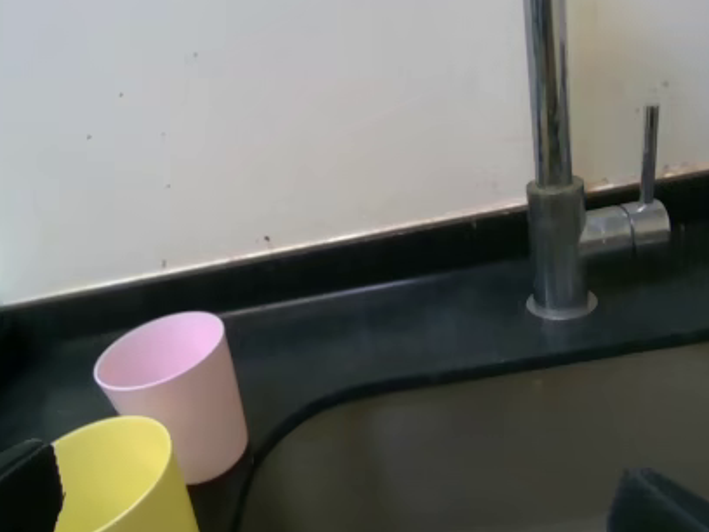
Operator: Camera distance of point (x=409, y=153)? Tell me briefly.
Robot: Depth: 18.5 inches.
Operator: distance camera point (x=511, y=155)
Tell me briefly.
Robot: About 18.5 inches from the camera.
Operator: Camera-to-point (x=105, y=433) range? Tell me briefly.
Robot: It's about 10.3 inches away.
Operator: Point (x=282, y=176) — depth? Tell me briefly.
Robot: Approximately 18.8 inches.
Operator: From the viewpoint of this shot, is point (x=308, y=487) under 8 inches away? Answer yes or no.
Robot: no
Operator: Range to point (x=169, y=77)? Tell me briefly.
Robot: Looks like 17.7 inches.
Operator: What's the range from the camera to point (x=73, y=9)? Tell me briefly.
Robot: Somewhere near 17.0 inches.
